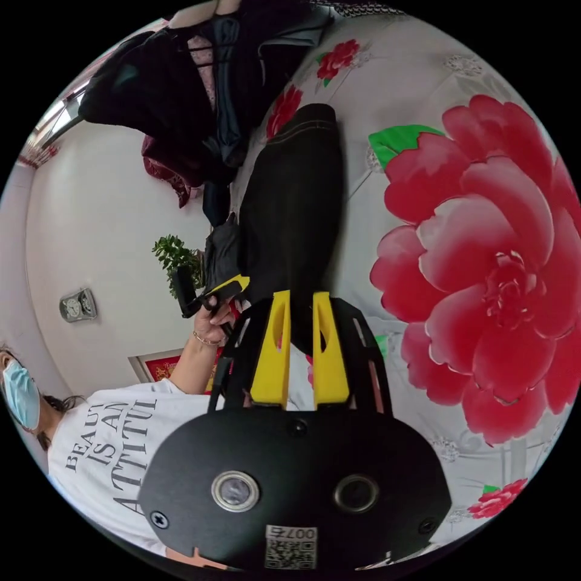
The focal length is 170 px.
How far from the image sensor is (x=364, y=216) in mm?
138

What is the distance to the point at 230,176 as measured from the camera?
0.599 m

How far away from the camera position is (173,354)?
5.284ft

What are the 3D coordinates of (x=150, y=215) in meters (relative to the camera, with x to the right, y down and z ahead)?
(-1.274, -0.740, 1.124)

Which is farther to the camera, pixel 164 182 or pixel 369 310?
pixel 164 182

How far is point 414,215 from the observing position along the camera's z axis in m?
0.095

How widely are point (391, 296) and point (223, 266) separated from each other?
639 millimetres

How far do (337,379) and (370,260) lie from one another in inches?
4.55

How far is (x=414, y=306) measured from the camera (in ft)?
0.365

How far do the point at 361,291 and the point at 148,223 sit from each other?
1.806 metres

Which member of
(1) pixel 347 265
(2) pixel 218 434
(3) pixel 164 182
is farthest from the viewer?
(3) pixel 164 182

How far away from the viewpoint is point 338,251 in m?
0.177

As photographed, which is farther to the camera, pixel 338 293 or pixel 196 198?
pixel 196 198

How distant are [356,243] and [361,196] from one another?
0.046 metres

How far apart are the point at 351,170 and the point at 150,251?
69.22 inches

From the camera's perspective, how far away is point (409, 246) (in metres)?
0.105

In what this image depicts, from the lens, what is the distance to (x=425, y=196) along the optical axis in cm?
8.3

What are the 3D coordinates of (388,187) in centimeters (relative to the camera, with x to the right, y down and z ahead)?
(7.9, -8.8, 10.8)

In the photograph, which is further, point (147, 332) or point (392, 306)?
point (147, 332)

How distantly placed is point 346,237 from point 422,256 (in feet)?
0.269

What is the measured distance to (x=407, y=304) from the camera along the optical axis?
116 mm

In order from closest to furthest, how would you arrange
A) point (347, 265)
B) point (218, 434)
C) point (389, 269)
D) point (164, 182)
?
point (218, 434)
point (389, 269)
point (347, 265)
point (164, 182)

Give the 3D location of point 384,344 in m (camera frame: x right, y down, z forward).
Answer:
(0.088, 0.044, 0.144)
